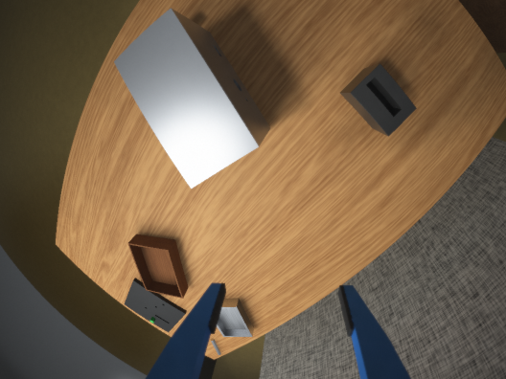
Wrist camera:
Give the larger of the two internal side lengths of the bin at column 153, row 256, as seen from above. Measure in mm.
110 mm
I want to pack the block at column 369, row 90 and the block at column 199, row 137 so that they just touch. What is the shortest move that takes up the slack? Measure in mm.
96 mm
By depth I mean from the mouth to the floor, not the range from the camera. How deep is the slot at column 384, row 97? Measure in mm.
24 mm
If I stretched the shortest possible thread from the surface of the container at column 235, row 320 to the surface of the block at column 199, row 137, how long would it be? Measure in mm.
268 mm
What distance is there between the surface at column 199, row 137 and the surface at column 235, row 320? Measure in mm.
399 mm
